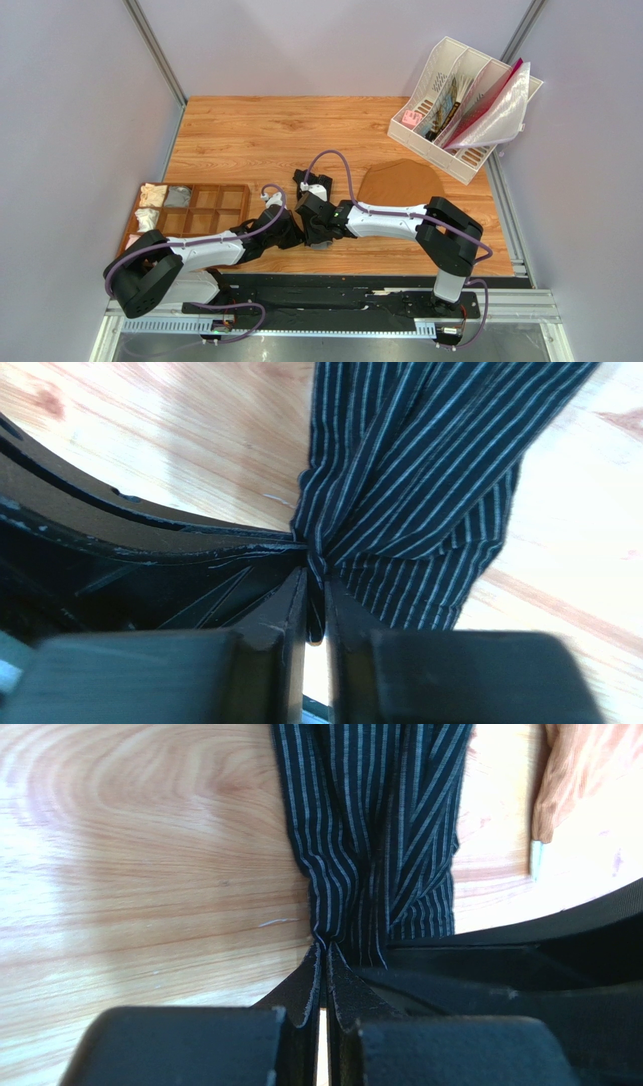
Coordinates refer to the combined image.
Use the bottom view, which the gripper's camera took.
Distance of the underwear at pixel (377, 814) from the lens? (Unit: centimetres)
14.5 centimetres

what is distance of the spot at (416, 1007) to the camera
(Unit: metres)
0.107 metres

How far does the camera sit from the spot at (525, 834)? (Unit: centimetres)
24.5 centimetres

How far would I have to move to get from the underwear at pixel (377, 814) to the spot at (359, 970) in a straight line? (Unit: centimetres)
6.8 centimetres

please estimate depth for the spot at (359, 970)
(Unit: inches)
5.1 inches

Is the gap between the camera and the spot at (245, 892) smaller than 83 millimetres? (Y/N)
N

